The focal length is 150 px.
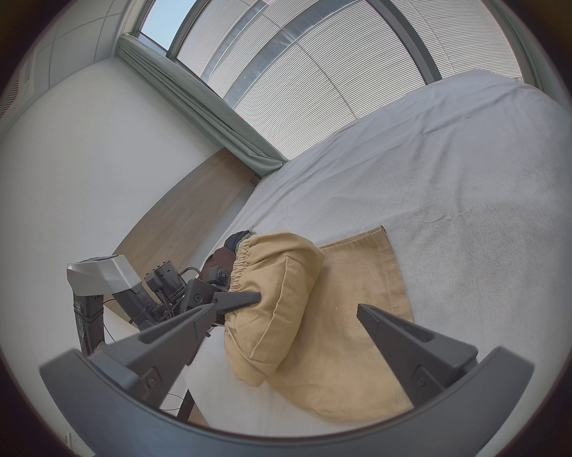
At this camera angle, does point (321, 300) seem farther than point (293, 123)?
No

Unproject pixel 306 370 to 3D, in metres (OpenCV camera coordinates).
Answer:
(0.031, 0.200, 0.170)

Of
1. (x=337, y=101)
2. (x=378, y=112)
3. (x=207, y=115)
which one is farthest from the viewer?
(x=207, y=115)

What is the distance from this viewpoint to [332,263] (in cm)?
27.3

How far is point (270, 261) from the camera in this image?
19.4 cm

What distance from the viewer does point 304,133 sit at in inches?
43.61

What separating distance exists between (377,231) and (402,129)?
445 millimetres

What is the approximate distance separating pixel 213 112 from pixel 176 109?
471 mm

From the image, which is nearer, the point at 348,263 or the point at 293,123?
the point at 348,263

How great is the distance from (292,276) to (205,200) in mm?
1077

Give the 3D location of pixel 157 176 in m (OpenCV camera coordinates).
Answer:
(-0.904, -0.375, 0.868)

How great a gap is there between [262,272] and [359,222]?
8.54 inches

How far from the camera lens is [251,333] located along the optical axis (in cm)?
14.5

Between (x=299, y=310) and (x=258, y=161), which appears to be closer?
(x=299, y=310)

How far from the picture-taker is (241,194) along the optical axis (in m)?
1.280

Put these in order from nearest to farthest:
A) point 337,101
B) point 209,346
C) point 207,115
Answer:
point 209,346 → point 337,101 → point 207,115

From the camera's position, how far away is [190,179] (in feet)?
3.286

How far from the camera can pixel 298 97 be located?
2.995 ft

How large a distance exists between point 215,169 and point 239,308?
1272mm

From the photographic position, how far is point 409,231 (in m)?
0.200

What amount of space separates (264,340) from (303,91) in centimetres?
133.1

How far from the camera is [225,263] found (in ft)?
1.763

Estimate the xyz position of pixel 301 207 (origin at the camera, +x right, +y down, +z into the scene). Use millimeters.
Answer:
(54, -73, 509)
